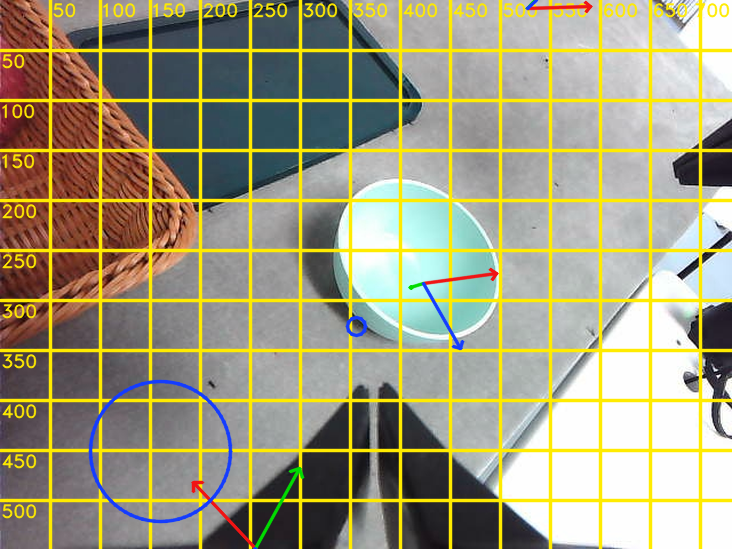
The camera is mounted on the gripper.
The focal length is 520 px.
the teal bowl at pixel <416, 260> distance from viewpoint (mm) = 412
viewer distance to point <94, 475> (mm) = 266
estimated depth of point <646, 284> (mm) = 518
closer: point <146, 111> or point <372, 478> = point <372, 478>
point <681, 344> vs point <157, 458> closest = point <157, 458>
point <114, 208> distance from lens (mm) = 306
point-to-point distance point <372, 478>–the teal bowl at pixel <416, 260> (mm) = 169
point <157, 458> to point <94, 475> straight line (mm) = 30
